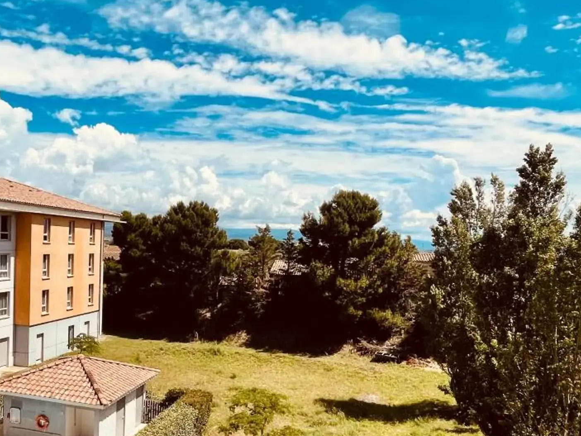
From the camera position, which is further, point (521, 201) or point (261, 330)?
point (261, 330)

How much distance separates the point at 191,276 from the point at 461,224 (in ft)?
93.1

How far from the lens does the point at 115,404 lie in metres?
20.6

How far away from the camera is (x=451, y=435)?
27606 millimetres

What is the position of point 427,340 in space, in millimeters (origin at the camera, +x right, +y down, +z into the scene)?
(7550, 7196, 31519)

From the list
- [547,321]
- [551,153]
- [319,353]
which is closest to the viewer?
[547,321]

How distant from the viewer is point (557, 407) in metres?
16.5

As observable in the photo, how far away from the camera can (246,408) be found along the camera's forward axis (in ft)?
89.5

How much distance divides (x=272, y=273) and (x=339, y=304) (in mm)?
9158

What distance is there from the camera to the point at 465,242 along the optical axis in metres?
24.7

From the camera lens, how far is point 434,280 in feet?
94.6

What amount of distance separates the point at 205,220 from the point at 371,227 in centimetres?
1436

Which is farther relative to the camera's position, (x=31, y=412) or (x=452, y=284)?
(x=452, y=284)

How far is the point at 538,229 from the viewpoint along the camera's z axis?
2273 centimetres

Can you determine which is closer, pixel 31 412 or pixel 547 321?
pixel 547 321

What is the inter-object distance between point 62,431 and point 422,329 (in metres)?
30.9

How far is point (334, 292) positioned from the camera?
44951 mm

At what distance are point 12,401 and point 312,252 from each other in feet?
99.7

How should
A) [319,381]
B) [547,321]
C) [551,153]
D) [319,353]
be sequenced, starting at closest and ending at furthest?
[547,321] → [551,153] → [319,381] → [319,353]

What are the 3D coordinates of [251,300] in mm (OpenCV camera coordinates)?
(-3971, 8064, 50138)

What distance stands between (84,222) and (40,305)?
27.1 ft

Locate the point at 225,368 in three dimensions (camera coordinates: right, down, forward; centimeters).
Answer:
(-480, 1095, 3708)

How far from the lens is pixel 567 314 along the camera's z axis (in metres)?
16.5
